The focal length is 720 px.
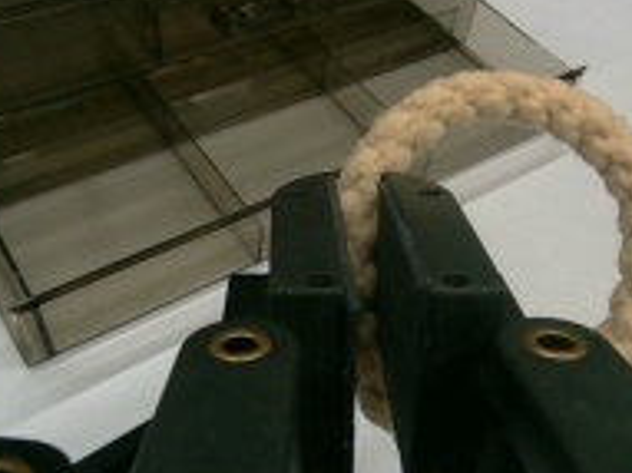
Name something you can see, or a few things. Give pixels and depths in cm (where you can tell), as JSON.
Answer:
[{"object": "drawer box", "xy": [153, 21], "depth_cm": 23.4}, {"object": "rope ring", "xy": [531, 183]}, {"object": "bottom drawer", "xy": [269, 183]}]

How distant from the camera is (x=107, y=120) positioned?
25.6 cm

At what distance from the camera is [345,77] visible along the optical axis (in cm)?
30.8

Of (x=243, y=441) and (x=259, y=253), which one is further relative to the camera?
(x=259, y=253)

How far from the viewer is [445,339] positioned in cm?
8.0

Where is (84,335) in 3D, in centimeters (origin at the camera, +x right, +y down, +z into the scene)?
(-6.9, 3.0, 21.2)

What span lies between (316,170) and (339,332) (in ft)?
0.660

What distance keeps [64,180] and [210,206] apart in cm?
5.3

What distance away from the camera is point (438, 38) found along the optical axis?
0.325 m

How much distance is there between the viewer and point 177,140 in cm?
27.0

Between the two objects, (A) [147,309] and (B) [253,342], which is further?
(A) [147,309]

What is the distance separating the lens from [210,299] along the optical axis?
0.769 ft

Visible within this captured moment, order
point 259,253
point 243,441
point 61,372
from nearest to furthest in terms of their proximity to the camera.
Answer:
point 243,441 → point 61,372 → point 259,253

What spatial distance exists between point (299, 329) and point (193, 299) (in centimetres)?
15.5

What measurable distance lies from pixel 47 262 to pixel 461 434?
0.607 ft

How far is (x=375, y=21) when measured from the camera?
29.5 cm

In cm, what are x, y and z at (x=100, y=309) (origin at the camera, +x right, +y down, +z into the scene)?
(-6.2, 2.1, 20.7)

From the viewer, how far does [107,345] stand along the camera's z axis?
0.219 m
